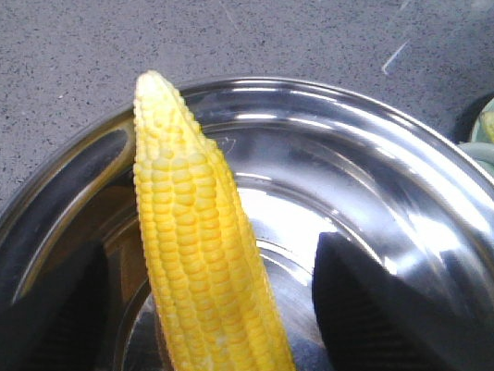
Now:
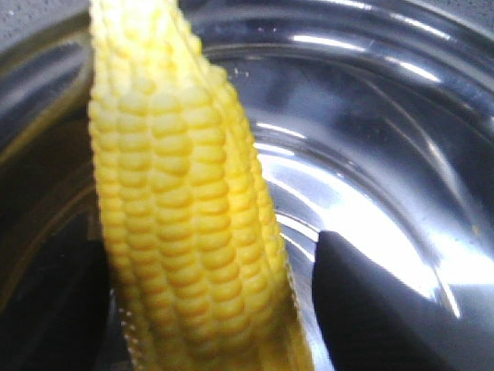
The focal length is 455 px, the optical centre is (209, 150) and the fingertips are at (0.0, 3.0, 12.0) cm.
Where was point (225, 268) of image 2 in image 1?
[219, 262]
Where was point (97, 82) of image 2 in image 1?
[139, 152]
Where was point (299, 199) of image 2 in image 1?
[271, 226]
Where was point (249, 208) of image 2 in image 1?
[232, 226]
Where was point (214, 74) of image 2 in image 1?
[208, 144]
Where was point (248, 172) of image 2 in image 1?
[231, 203]
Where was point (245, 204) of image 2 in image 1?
[229, 223]
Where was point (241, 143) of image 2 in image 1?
[226, 186]
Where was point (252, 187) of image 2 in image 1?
[234, 213]
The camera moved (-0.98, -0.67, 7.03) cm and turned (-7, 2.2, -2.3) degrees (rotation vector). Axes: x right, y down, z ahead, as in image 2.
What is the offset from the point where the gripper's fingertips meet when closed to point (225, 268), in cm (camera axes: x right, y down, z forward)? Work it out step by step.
Match in image 1: (219, 262)
Lens distortion: small
With the camera's turn undone = (219, 262) rotated by (7, -2.2, 2.3) degrees = (198, 204)
Parallax in y = 204 - 268 = -64 px
Pixels from centre = 204 - 150 = 54 px
Depth = (focal length · move down - pixels from centre · move ahead) / parallax = (455 · (-0.67) - 54 · 7.03) / (-64) = (-304.85 - 379.62) / (-64) = -684.47 / (-64) = 10.7 cm
Right of the camera = (x - centre x) · depth / focal length = (225 - 209) · 10.7 / 455 = 0.4 cm
Down from the camera = (y - centre y) · depth / focal length = (268 - 150) · 10.7 / 455 = 2.8 cm
From the fingertips = (right, down, depth) - fingertips = (0.4, 2.8, 10.7) - (0.0, 3.0, 12.0) = (0.4, -0.2, -1.3) cm
Between the fingers? yes
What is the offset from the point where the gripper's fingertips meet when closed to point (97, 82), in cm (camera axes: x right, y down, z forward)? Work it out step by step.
Match in image 1: (139, 152)
Lens distortion: small, but the point shifts too little to triangulate reliably
Estimated depth ≈ 10.1 cm
Right of the camera = (x - centre x) · depth / focal length = (97 - 209) · 10.1 / 455 = -2.5 cm
Down from the camera = (y - centre y) · depth / focal length = (82 - 150) · 10.1 / 455 = -1.5 cm
From the fingertips = (right, down, depth) - fingertips = (-2.5, -1.5, 10.1) - (0.0, 3.0, 12.0) = (-2.5, -4.5, -1.9) cm
Between the fingers? no
